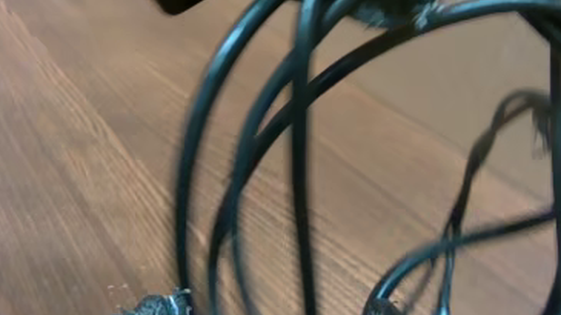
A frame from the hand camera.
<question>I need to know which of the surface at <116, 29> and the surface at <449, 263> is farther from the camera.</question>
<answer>The surface at <116, 29> is more distant.</answer>
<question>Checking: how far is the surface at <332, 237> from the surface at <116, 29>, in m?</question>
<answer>Estimated: 0.518 meters.</answer>
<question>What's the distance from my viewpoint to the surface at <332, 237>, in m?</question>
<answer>Looks like 0.493 meters.</answer>
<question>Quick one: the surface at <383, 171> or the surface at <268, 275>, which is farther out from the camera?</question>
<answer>I'd go with the surface at <383, 171>.</answer>
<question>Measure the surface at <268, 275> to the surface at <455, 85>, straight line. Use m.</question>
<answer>Roughly 0.372 meters in a straight line.</answer>
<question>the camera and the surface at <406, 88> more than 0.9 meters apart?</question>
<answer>no</answer>
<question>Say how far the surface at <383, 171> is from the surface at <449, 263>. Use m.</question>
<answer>I'd say 0.158 meters.</answer>
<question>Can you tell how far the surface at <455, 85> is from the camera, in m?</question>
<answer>Its depth is about 0.647 meters.</answer>
